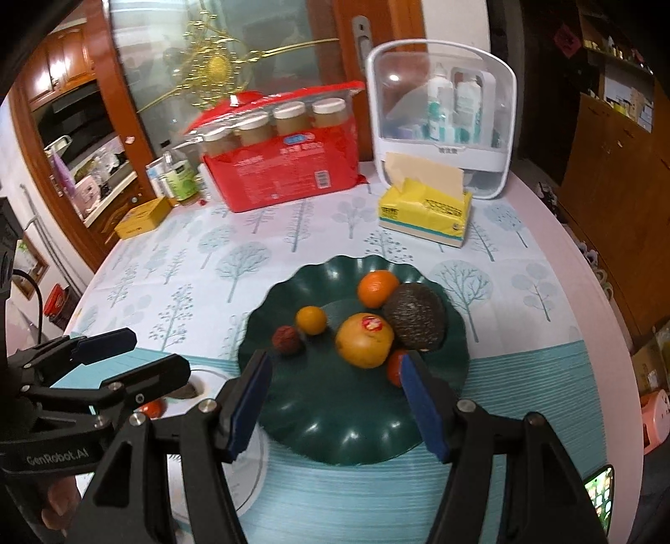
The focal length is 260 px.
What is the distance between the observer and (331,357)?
0.262 metres

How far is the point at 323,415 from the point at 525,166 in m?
3.027

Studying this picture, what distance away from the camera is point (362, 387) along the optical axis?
0.236 m

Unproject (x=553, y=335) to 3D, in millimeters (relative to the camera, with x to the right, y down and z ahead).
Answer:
(271, 59, 229)

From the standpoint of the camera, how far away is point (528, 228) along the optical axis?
1.150 ft

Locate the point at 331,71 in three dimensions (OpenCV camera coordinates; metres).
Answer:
(-0.010, -0.500, 0.434)

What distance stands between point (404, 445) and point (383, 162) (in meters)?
0.419

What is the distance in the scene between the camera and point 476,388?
0.219 meters

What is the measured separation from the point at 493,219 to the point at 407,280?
0.770ft

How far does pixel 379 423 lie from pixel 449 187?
0.332m

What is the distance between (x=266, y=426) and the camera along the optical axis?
20.3cm

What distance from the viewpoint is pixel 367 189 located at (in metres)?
0.477

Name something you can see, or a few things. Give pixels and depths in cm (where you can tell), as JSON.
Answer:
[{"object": "yellow tissue box", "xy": [425, 209], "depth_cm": 33.1}, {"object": "sticker", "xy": [372, 323], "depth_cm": 22.2}, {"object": "small tomato", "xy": [394, 368]}, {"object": "yellow tin", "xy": [143, 218], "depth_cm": 52.2}, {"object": "red lychee", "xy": [287, 340], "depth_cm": 25.7}, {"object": "small yellow-orange fruit", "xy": [311, 320], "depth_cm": 26.5}]

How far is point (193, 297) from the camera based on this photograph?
0.358 meters

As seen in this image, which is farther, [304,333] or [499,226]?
[499,226]

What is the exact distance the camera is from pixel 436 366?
22.7 cm

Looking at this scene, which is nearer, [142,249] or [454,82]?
[454,82]

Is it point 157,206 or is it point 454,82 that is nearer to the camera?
point 454,82
